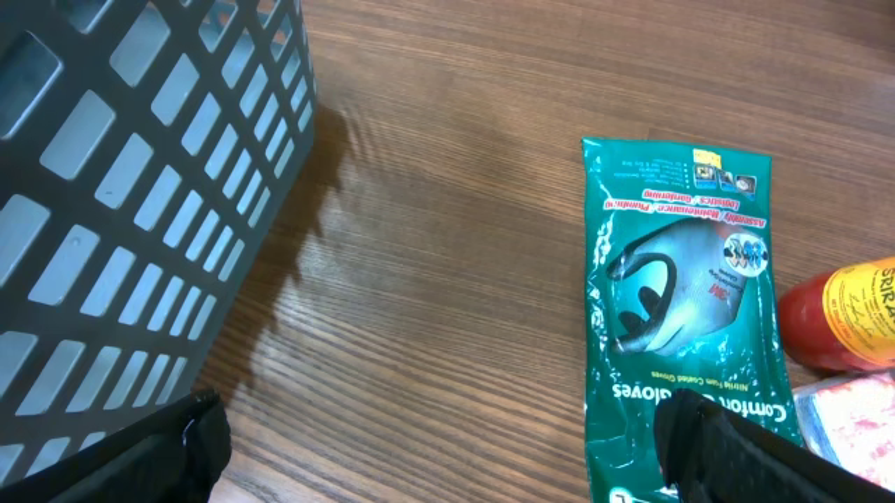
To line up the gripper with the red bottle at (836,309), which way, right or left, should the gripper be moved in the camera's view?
right

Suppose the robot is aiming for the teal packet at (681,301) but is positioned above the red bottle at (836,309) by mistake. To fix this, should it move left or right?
left

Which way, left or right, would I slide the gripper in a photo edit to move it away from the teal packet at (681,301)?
left

